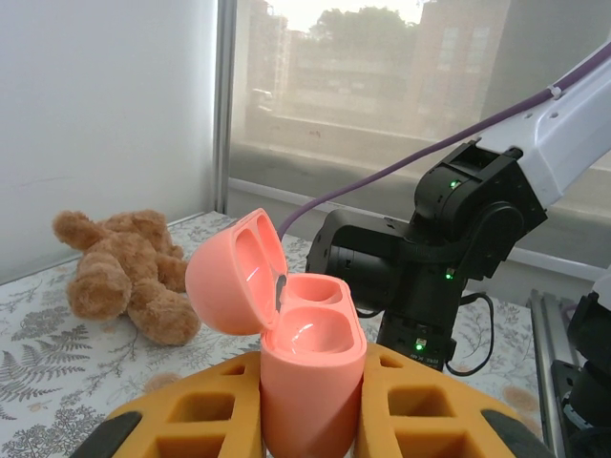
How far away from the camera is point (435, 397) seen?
67mm

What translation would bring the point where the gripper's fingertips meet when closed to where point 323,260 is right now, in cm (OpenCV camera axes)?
(1.4, -1.1, 18.7)

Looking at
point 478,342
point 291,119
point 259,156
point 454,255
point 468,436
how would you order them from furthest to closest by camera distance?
1. point 259,156
2. point 291,119
3. point 478,342
4. point 454,255
5. point 468,436

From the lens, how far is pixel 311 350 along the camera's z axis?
0.232ft

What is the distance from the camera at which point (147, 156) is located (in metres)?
0.785

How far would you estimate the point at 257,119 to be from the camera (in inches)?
36.35

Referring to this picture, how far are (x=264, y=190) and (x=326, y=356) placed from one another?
910 mm

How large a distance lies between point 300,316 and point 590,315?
42.9 cm

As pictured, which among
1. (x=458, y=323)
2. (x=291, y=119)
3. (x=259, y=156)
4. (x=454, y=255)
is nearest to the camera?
(x=454, y=255)

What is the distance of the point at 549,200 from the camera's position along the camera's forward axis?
0.872 ft

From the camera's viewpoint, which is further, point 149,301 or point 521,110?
point 149,301

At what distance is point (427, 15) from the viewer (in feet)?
2.315

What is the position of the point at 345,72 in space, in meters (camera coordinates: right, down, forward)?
(0.093, -0.335, 0.798)

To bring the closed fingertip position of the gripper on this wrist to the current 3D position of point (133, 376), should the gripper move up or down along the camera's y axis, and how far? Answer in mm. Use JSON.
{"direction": "down", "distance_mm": 127}

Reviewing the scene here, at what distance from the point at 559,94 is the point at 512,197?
88mm

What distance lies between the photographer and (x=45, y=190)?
2.040 ft

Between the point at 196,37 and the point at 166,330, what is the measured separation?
65.7cm

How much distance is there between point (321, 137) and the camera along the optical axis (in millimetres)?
868

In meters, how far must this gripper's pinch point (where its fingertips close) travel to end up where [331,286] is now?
0.021

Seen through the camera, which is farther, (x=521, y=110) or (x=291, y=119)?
(x=291, y=119)

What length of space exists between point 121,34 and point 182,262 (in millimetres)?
431

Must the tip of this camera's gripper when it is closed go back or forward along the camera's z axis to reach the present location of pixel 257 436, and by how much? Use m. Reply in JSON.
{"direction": "back", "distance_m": 0.034}

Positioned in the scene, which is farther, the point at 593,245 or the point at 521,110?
the point at 593,245

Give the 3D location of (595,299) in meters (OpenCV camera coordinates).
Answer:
(0.299, 0.071, 0.378)

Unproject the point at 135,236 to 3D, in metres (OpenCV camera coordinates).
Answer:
(-0.247, 0.010, 0.556)

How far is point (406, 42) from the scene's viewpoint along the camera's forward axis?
0.733 meters
